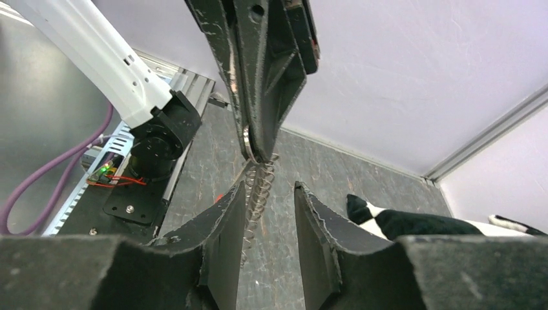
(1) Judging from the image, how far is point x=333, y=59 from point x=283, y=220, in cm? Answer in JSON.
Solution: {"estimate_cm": 38.1}
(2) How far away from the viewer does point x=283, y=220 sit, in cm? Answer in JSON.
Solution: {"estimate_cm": 51.5}
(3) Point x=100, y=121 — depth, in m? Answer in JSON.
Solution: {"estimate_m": 0.486}
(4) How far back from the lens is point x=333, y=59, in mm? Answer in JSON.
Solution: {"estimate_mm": 638}
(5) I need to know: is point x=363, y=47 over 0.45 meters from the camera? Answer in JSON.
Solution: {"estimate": true}
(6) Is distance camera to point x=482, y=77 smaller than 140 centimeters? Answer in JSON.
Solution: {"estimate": true}
